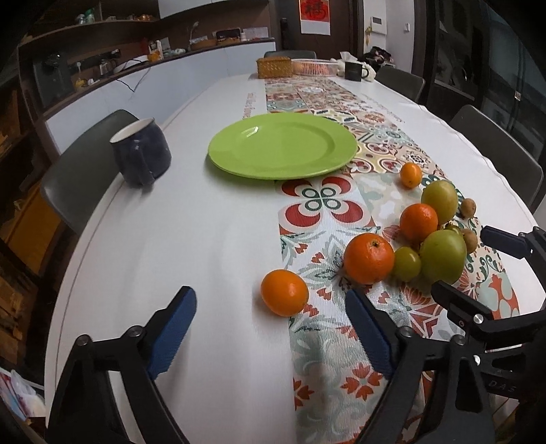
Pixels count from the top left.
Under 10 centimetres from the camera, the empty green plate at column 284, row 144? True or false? False.
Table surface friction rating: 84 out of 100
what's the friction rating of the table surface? 84 out of 100
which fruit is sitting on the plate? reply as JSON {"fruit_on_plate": null, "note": "the plate is empty, the fruit is on the table"}
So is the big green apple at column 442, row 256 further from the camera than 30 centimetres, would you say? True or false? False.
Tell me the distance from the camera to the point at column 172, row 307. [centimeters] Approximately 8.8 centimetres.
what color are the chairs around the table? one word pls Gray
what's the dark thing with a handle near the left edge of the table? A mug
